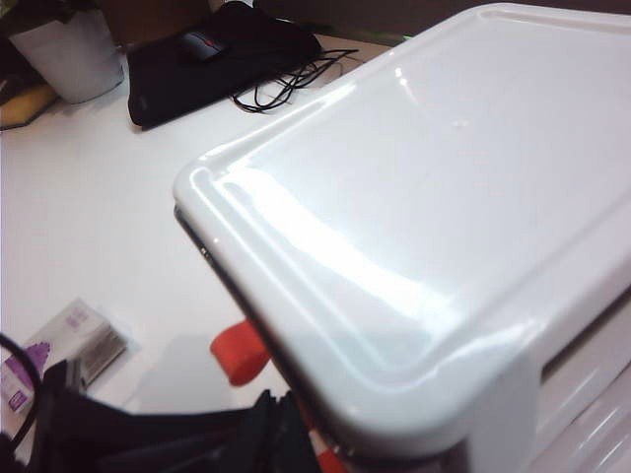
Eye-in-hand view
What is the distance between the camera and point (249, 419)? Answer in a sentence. The z-distance from the camera to point (249, 419) is 0.087 m.
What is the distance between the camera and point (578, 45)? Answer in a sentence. The z-distance from the camera to point (578, 45) is 0.161 m.
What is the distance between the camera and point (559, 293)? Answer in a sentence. The z-distance from the camera to point (559, 293) is 0.088 m.
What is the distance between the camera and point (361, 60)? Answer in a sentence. The z-distance from the camera to point (361, 60) is 0.614 m.
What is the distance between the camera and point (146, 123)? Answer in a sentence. The z-distance from the camera to point (146, 123) is 0.631 m.
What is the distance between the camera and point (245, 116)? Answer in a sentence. The z-distance from the camera to point (245, 116) is 0.581 m.
